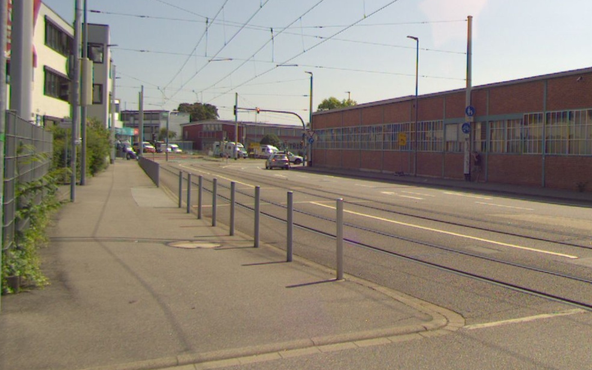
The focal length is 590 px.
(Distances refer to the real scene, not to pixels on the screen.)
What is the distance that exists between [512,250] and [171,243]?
197 inches

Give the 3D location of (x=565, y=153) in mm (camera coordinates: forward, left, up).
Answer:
(25301, -12254, 1309)

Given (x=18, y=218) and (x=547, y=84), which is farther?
(x=547, y=84)

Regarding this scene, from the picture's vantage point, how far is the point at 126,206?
1445cm

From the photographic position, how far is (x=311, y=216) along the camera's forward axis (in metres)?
13.2

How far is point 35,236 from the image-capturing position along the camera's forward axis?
334 inches

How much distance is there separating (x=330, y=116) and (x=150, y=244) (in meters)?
50.4

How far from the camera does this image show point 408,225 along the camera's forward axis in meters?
11.5

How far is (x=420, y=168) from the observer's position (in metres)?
39.4

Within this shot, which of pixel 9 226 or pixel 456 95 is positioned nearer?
pixel 9 226

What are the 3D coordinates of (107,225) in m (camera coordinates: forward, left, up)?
(10.64, 3.07, -0.64)

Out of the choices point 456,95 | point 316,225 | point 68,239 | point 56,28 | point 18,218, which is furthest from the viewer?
point 56,28

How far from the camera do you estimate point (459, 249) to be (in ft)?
28.6

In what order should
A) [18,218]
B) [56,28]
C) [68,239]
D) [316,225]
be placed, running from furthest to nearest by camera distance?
1. [56,28]
2. [316,225]
3. [68,239]
4. [18,218]

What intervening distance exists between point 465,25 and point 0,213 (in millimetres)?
30362

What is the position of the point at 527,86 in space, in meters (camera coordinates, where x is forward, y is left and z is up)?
(27.82, -11.54, 4.71)

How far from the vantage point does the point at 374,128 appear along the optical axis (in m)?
47.4

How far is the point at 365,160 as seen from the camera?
49222 mm

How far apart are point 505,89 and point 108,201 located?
21614mm

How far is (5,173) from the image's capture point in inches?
252

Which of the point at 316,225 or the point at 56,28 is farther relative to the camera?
the point at 56,28

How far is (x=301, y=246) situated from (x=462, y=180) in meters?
22.4

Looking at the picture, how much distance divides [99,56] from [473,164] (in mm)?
36697
